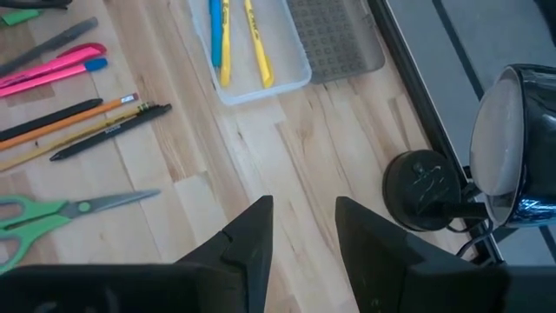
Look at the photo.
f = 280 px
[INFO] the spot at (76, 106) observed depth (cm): 33
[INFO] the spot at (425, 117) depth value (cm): 48
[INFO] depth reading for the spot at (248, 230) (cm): 7
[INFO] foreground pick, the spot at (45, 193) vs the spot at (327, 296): spot at (45, 193)
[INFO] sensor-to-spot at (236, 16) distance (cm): 41
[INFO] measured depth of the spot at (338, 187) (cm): 42
